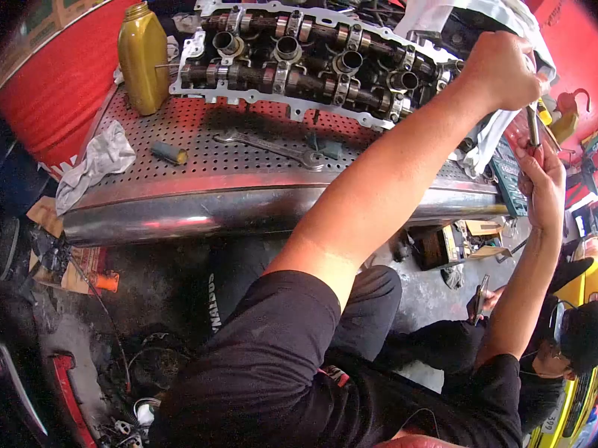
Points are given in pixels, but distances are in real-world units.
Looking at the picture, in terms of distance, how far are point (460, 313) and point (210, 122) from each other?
1393 millimetres

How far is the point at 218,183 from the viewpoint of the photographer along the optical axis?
0.310 metres

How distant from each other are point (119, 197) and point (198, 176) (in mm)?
135

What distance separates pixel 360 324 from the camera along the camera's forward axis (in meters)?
0.520

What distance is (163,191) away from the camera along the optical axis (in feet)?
0.947

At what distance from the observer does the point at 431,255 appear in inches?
38.95

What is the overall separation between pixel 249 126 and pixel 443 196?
408 millimetres

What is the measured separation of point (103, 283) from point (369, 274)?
41.76 inches

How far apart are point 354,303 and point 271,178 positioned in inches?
15.44

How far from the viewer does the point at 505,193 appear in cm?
45.3

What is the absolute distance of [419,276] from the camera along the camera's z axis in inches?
40.83

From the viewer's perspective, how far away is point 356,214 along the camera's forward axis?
0.194 m

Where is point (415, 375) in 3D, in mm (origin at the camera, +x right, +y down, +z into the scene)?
(548, 718, 814)

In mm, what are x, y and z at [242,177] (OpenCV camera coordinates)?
(-81, -68, 322)

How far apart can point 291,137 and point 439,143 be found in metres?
0.268

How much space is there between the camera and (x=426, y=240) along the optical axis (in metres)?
0.975

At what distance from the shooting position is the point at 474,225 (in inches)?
40.94

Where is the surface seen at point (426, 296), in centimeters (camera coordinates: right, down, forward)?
(65.2, 36.6, 100.4)
